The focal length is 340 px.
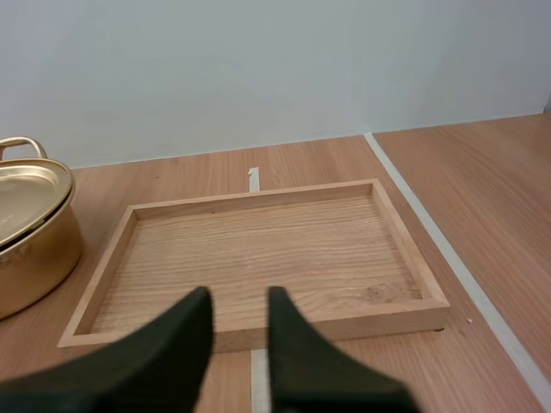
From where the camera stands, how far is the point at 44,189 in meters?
0.295

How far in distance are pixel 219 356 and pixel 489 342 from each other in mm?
180

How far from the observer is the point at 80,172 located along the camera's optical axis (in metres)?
0.468

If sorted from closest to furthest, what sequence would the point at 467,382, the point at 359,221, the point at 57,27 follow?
the point at 467,382, the point at 359,221, the point at 57,27

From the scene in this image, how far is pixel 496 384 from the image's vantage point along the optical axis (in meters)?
0.196

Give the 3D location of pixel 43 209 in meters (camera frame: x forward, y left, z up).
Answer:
(0.262, 0.185, 0.000)

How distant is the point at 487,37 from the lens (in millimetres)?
413

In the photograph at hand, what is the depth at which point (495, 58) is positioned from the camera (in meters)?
0.429

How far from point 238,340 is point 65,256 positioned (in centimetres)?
18.3

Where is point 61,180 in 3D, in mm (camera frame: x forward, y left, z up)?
(298, 195, 27)

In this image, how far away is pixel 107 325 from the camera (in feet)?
0.814

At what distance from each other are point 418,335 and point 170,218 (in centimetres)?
25.2

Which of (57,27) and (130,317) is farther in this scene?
(57,27)

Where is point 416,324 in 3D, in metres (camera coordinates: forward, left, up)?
(0.224, -0.094, -0.078)

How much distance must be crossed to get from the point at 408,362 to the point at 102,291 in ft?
0.769

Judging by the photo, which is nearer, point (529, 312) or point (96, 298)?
point (529, 312)

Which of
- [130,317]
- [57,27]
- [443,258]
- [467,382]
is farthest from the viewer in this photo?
[57,27]

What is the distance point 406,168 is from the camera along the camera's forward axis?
395mm

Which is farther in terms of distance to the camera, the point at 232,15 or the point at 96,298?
the point at 232,15

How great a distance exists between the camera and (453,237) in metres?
0.296

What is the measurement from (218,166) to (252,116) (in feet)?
0.270

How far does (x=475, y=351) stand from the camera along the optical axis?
0.213m
